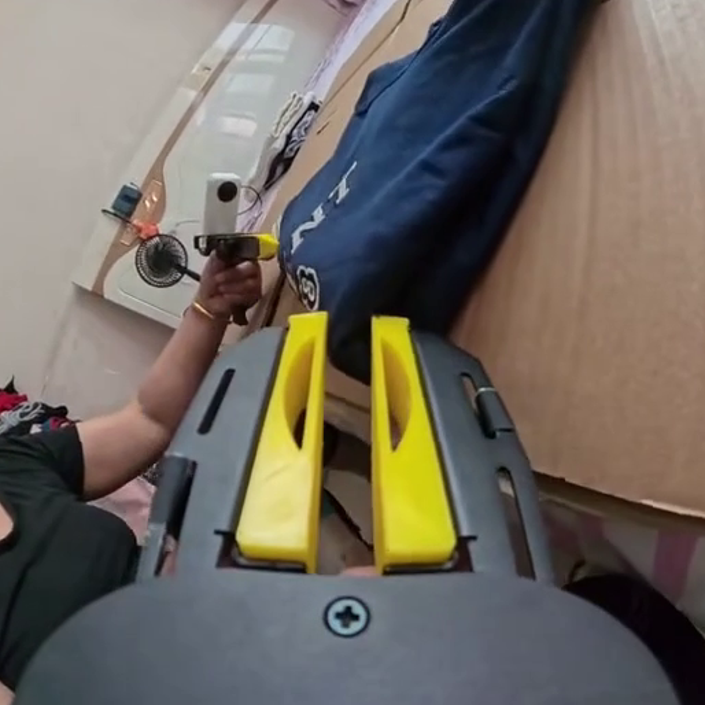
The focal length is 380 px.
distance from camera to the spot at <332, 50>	4.9 meters
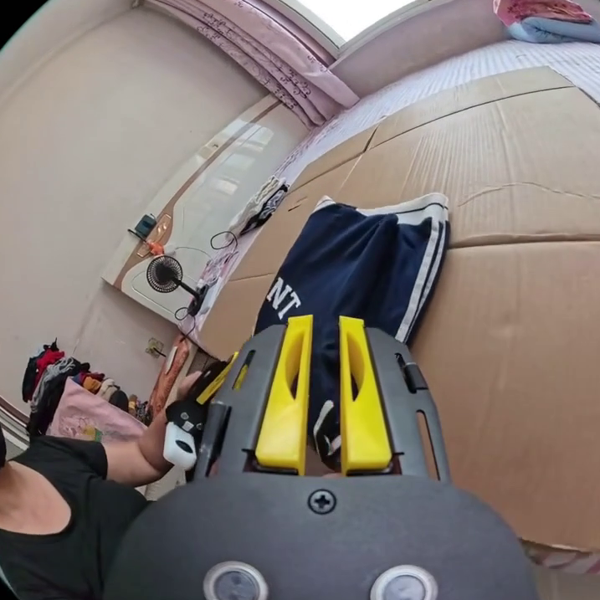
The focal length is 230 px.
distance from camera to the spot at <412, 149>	1.3 meters
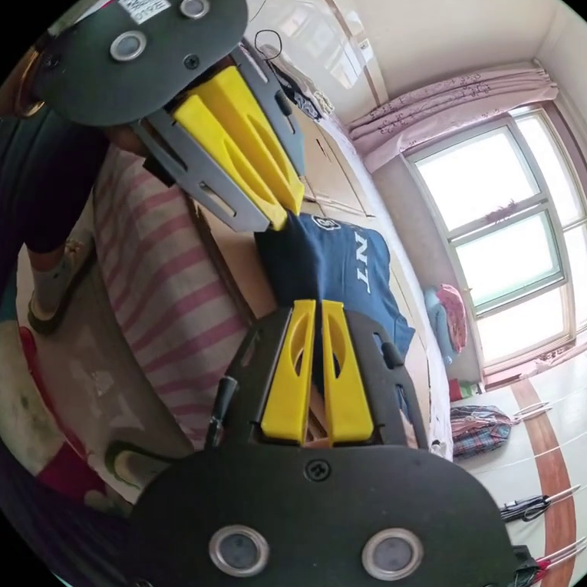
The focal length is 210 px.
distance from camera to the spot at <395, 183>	6.1 meters
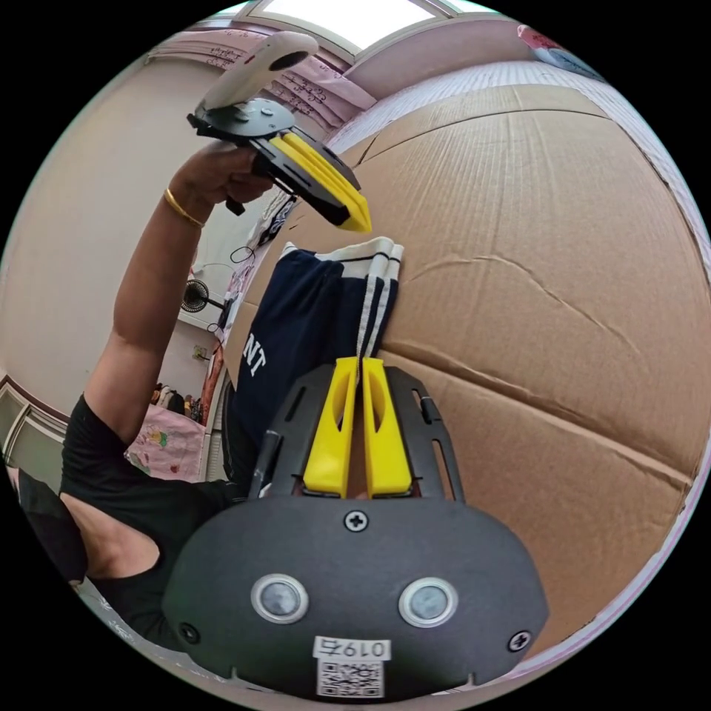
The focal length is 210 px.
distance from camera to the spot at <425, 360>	0.5 meters
